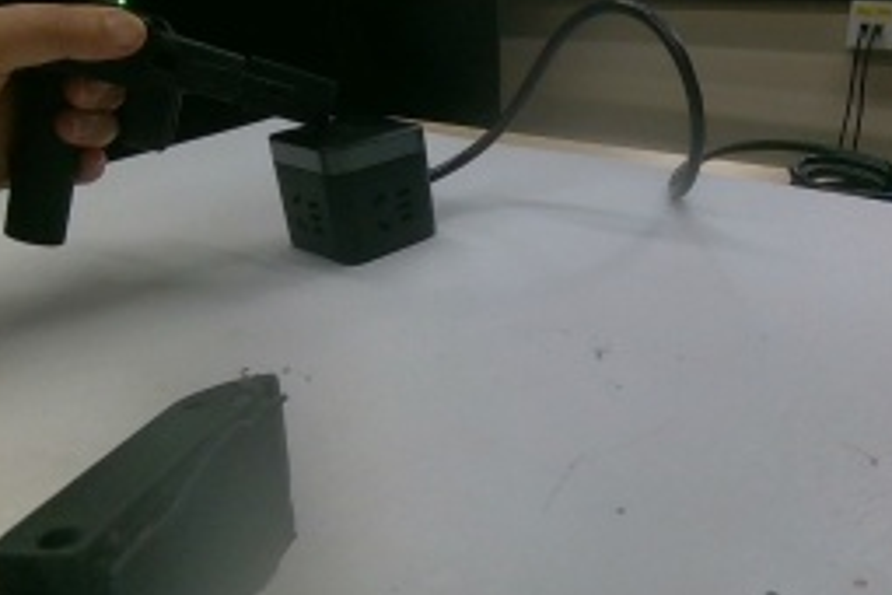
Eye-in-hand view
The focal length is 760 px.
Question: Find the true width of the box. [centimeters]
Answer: approximately 7.2 cm

